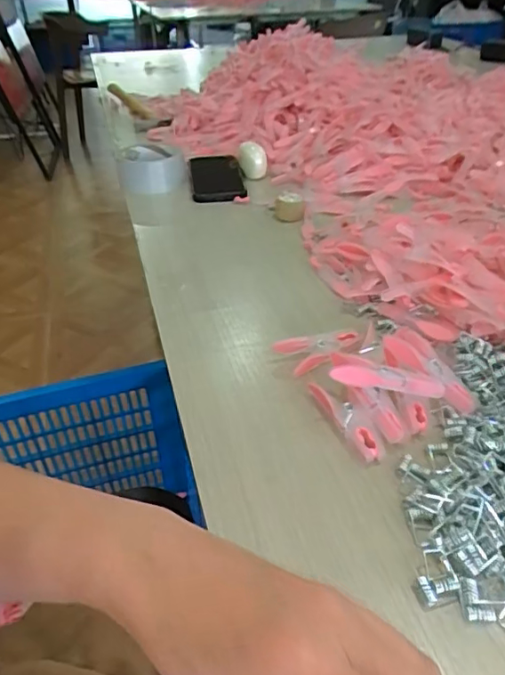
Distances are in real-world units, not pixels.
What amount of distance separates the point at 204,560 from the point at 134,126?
32.40 inches

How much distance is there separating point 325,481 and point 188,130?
0.743m

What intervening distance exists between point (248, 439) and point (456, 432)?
14.4 cm

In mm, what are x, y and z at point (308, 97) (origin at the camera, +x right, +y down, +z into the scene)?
(96, -412, 910)

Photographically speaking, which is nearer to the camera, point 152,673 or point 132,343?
point 152,673

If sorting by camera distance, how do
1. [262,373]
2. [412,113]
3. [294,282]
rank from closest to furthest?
[262,373]
[294,282]
[412,113]

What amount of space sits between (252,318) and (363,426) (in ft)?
0.545

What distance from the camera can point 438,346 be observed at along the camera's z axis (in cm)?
44.0

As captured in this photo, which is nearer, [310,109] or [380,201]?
[380,201]

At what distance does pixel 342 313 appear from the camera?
50.1cm

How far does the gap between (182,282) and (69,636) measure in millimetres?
316

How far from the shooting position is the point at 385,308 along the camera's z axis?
48.7 cm

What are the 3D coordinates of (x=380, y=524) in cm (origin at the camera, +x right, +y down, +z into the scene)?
(7.6, 11.1, 31.7)

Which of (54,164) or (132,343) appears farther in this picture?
(54,164)

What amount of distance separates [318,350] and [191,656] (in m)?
0.276

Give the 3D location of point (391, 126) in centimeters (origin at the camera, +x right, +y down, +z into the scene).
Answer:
(22.6, -34.1, 85.9)

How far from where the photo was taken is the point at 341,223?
0.625m

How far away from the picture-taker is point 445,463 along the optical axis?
0.350m

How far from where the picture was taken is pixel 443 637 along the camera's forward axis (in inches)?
10.51

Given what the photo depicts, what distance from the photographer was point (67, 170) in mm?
2042

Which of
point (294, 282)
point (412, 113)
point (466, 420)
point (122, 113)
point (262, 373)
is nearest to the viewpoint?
point (466, 420)

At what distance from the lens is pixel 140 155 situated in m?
0.699

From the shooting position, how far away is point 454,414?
1.260 feet
